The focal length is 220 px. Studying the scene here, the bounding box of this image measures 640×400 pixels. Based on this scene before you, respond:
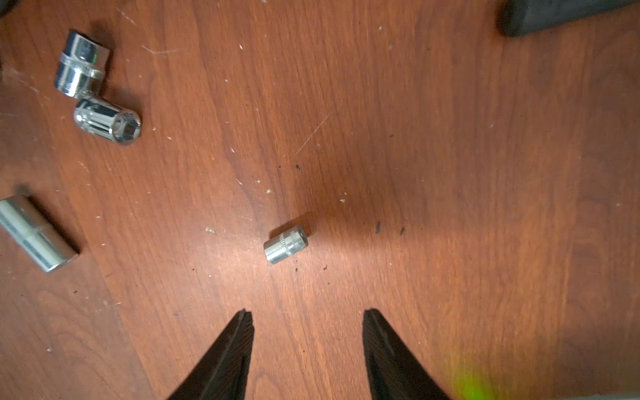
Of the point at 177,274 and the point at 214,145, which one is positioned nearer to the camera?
the point at 214,145

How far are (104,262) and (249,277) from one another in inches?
3.97

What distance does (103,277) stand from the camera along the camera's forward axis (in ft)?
0.513

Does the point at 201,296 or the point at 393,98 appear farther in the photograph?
the point at 201,296

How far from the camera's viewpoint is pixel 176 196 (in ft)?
0.460

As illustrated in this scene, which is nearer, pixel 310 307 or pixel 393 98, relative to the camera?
pixel 393 98

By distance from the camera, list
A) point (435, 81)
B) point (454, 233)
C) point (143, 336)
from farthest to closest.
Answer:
point (143, 336)
point (454, 233)
point (435, 81)

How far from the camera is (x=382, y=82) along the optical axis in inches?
4.76

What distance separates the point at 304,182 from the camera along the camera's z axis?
0.443 feet

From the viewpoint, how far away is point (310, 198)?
0.450ft

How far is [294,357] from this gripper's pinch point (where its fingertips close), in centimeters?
9.3

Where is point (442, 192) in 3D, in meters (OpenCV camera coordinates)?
(0.078, -0.003, 0.134)

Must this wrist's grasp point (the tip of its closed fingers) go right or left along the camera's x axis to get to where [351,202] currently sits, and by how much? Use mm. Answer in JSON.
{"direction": "right", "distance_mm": 23}

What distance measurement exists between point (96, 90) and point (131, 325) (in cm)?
14.9

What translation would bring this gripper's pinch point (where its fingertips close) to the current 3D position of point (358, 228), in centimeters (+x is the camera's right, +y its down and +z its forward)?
(2.8, -3.3, 4.5)

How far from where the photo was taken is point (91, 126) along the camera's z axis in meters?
0.115

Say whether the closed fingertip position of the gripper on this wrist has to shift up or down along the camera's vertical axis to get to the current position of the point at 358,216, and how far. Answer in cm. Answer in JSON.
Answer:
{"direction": "up", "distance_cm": 4.0}

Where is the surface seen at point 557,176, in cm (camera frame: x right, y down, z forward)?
(14.2, -1.2, 12.9)

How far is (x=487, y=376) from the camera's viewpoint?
16.3 cm

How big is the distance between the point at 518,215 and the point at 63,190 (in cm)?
28.4

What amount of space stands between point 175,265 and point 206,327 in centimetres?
4.9

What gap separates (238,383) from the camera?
0.266 ft

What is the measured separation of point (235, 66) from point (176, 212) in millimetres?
90

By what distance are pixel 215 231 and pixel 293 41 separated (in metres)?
0.113

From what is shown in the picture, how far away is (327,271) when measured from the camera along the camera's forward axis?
0.487 feet

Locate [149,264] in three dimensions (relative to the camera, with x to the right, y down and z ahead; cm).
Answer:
(-11.0, 4.2, 15.2)

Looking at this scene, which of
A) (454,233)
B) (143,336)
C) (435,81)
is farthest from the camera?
(143,336)
